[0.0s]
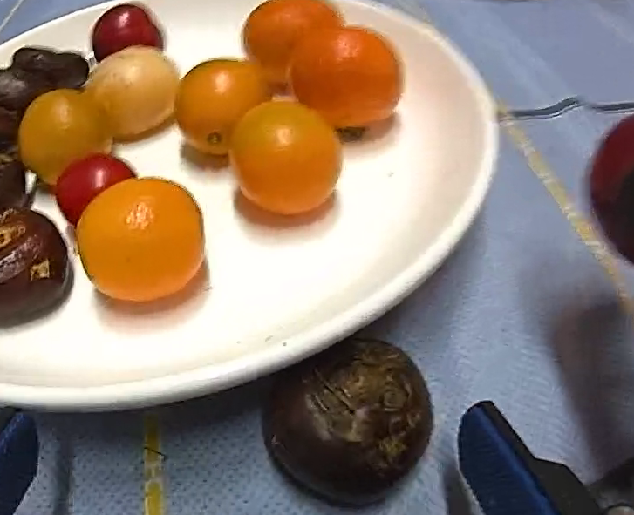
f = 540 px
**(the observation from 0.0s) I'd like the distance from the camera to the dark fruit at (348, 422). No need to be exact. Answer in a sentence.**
The camera sees the dark fruit at (348, 422) at a depth of 12cm.

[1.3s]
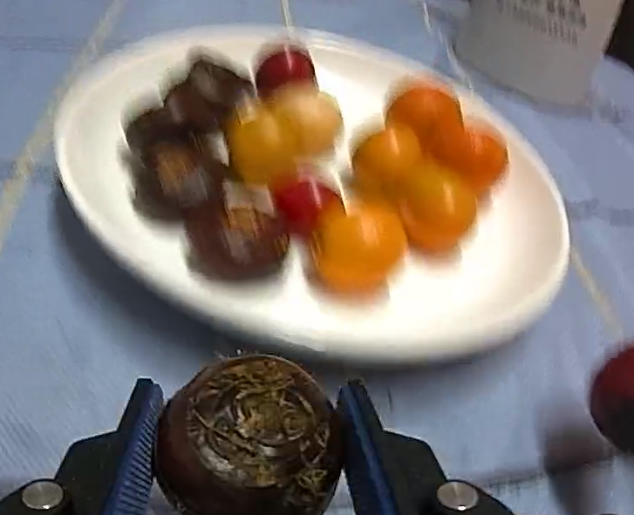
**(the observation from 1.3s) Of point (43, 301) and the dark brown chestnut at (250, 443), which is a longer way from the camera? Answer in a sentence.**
Comparing point (43, 301) with the dark brown chestnut at (250, 443), the object at greater depth is point (43, 301).

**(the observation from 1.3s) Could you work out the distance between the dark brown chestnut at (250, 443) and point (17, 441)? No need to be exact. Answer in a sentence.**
The Euclidean distance from the dark brown chestnut at (250, 443) to point (17, 441) measures 11cm.

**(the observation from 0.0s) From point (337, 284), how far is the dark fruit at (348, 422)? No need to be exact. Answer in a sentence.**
In the real scene, point (337, 284) and the dark fruit at (348, 422) are separated by 5cm, point to point.

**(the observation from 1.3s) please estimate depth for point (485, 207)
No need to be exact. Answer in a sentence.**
The depth at point (485, 207) is 29cm.

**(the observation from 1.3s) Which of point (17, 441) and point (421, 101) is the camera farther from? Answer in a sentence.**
Between point (17, 441) and point (421, 101), the object deeper in the scene is point (421, 101).

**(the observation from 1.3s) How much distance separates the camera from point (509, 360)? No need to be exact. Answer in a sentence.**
The z-distance from the camera to point (509, 360) is 23cm.

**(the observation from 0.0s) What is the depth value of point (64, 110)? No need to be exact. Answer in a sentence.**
Point (64, 110) lies at roughly 18cm from the camera.

